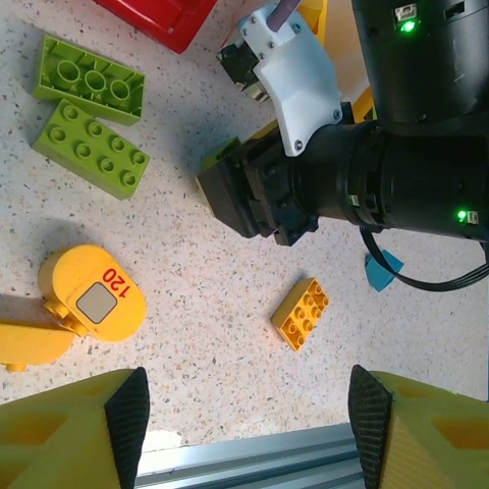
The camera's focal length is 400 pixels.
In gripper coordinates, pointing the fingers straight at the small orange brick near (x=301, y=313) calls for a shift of 1.8 inches right and 5.7 inches down.
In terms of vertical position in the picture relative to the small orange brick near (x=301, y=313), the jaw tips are further down.
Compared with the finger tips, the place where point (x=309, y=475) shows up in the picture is lower.
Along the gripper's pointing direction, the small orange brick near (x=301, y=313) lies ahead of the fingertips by 8.7 inches.
